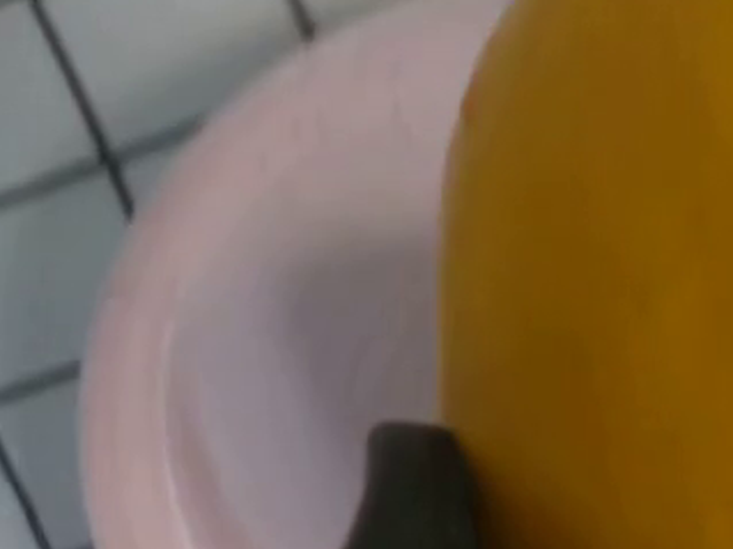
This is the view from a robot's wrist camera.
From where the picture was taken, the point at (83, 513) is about 11.3 in away.
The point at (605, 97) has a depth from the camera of 3.6 in.
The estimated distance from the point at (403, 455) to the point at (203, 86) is 6.9 in.
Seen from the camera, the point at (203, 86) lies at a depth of 10.6 in.
